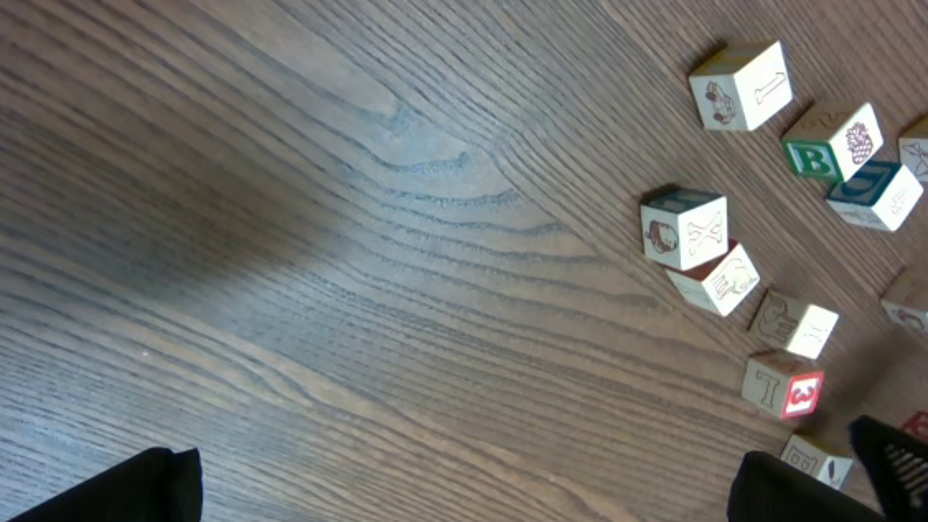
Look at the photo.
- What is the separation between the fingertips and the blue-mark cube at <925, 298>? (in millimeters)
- approximately 427 mm
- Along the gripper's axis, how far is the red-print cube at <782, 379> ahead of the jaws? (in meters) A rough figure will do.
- approximately 0.21 m
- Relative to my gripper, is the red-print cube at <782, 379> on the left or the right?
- right
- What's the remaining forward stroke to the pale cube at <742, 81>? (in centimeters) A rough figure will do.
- approximately 20 cm
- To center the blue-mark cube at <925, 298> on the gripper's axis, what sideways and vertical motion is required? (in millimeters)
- 330 mm right, 93 mm down
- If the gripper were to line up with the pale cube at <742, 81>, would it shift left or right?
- right
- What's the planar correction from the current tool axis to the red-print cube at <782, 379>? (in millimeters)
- 212 mm right, 125 mm down
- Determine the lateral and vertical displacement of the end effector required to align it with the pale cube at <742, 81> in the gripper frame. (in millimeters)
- 140 mm right, 51 mm up
